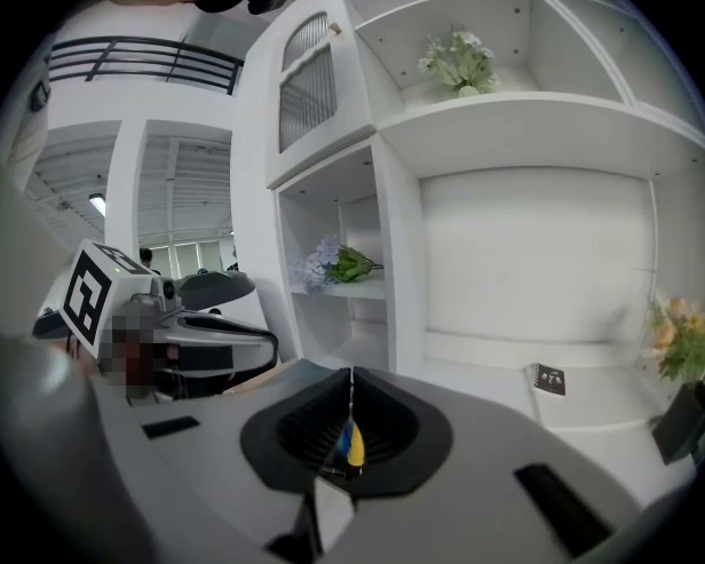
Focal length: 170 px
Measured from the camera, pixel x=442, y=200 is 39 cm away.
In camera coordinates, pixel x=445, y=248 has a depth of 41 cm.
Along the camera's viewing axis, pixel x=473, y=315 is 40 cm out.
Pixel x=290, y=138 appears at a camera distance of 31 cm.
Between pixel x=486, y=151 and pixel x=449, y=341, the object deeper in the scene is pixel x=449, y=341.
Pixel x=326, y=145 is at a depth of 25 cm.
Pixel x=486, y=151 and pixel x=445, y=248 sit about 24 cm from each other.
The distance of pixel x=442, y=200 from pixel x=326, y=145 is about 31 cm.
